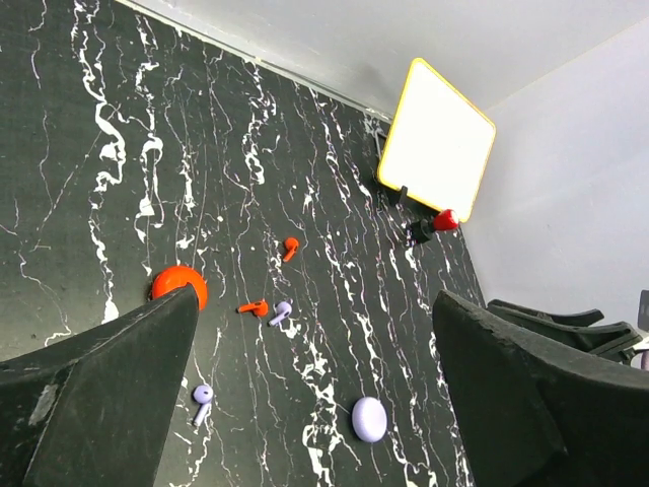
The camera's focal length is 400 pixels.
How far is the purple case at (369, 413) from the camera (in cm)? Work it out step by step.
Real size ≈ 4.9 cm
Edges: (369, 397), (369, 442)
Size in pixels = 442 − 397 = 45 px
Depth = focal length × real size / size in pixels = 400 × 4.9 / 45 = 43.6 cm
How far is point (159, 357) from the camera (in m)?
0.116
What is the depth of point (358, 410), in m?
0.455
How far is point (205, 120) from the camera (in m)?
0.468
